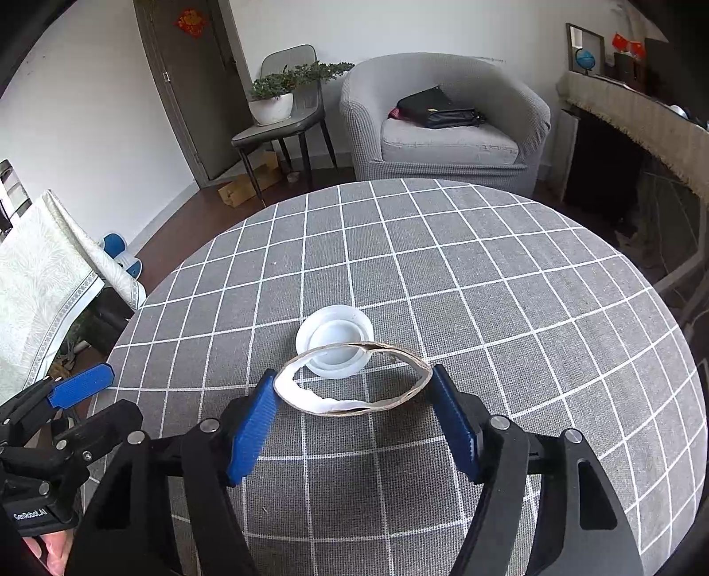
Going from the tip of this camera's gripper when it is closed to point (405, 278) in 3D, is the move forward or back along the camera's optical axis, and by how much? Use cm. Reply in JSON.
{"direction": "forward", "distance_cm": 3.9}

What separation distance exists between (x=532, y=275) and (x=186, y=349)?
0.784 feet

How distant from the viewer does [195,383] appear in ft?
0.465

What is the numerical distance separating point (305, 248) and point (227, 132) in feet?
8.397

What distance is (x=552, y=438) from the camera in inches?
2.51

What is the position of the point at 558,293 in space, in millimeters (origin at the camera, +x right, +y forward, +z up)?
(131, 138, 3)

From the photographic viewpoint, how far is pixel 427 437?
0.106m

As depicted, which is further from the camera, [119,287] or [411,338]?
[119,287]

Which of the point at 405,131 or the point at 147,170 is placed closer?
the point at 405,131

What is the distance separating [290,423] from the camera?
0.121m

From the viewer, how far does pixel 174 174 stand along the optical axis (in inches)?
65.27

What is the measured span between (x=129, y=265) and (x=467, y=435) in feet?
6.081

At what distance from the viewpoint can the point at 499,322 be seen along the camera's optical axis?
5.34 inches

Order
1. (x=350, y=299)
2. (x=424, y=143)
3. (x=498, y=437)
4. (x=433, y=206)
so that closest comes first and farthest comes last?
(x=498, y=437)
(x=350, y=299)
(x=433, y=206)
(x=424, y=143)

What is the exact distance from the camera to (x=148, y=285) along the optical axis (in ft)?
3.818

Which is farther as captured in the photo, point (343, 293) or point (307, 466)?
point (343, 293)

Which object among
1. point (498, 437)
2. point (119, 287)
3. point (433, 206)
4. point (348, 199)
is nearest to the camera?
point (498, 437)

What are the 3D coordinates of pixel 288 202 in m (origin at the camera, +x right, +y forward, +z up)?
(-0.066, 0.260, 0.097)

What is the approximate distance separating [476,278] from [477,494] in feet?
0.404

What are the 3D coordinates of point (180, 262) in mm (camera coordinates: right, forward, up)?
(-911, 1218, 188)

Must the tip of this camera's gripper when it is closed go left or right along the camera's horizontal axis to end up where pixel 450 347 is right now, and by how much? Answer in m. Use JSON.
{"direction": "right", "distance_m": 0.049}

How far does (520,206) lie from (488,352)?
0.155m

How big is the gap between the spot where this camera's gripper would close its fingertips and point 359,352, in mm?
10

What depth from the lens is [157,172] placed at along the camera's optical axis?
1.497m

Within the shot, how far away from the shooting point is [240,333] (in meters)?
0.162

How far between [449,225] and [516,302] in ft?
0.272

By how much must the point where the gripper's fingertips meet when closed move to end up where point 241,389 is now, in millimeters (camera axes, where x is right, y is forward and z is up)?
(-63, 7, -14)
